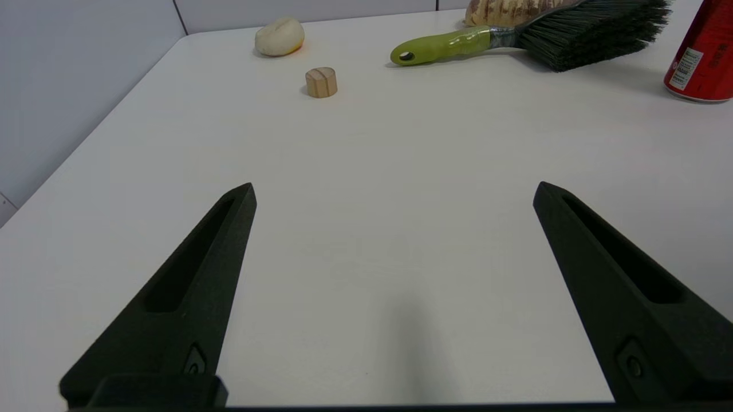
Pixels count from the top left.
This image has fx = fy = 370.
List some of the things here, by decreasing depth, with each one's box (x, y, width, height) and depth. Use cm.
- white garlic bulb: [255, 17, 50, 39], 47.5 cm
- wooden block: [306, 67, 31, 31], 38.5 cm
- green brush: [391, 0, 280, 72], 37.4 cm
- red soda can: [664, 0, 69, 102], 31.8 cm

